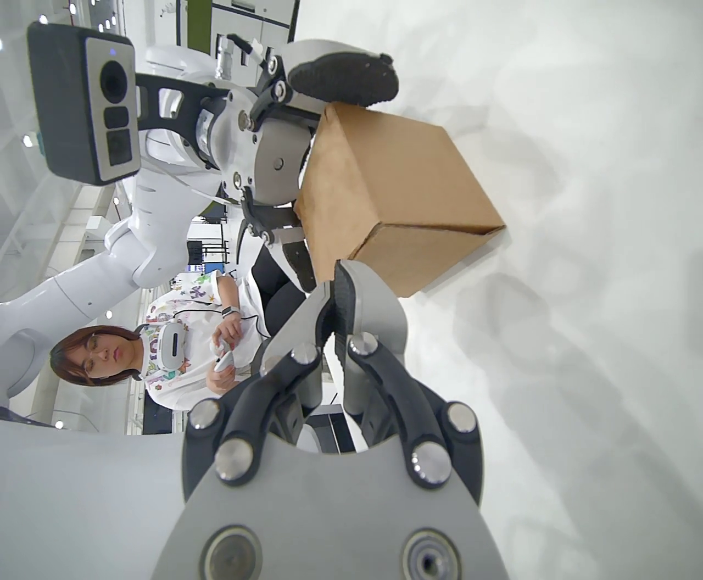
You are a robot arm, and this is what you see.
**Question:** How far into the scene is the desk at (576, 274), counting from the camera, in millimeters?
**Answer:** 106 millimeters.

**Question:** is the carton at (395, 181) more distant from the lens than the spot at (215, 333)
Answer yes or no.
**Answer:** No.

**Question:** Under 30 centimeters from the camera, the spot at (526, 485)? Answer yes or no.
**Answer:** Yes.

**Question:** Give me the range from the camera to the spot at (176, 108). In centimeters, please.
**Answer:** 18.1 centimeters.

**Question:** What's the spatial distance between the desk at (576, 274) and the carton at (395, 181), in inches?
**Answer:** 3.5 inches.

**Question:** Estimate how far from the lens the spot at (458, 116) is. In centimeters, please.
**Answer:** 15.3 centimeters.

